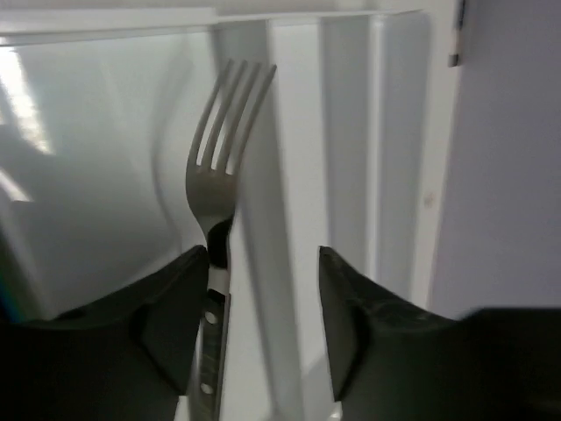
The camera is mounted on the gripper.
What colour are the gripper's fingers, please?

The gripper's fingers are black.

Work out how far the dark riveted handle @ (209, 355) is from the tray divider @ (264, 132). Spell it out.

ten centimetres

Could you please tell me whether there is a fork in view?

Yes, there is.

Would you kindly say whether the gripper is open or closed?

The gripper is open.

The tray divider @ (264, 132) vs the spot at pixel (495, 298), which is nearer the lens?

the tray divider @ (264, 132)

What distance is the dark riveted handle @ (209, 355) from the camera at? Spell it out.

fifteen centimetres

